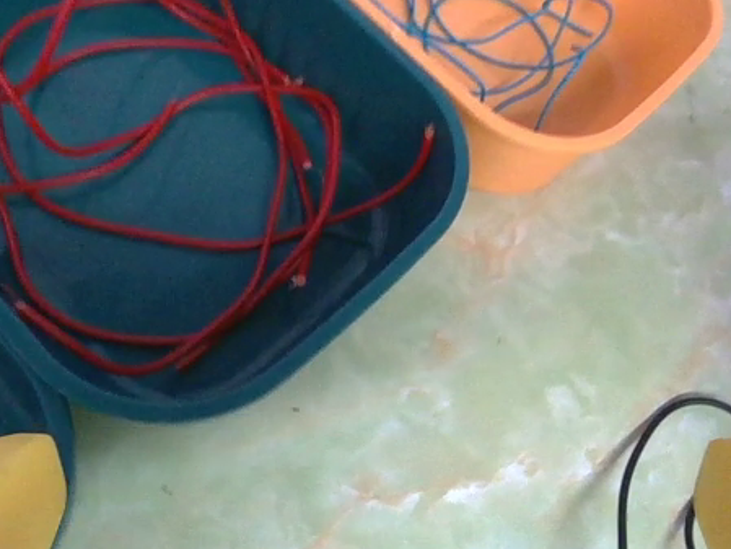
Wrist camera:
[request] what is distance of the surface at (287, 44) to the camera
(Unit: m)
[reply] Along the camera's viewing axis, the surface at (287, 44) is 0.273 m out.
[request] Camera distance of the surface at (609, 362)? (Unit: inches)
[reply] From the viewpoint of this photo, the surface at (609, 362) is 11.1 in away.
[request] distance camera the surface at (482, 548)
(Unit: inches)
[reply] The distance from the camera to the surface at (482, 548) is 9.6 in.
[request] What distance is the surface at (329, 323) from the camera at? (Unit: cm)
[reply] The surface at (329, 323) lies at roughly 19.2 cm from the camera.
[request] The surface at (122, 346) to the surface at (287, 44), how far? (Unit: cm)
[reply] Measured in 3D, the distance from the surface at (122, 346) to the surface at (287, 44) is 14.2 cm.
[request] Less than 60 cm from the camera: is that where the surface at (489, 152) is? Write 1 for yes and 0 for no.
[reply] 1
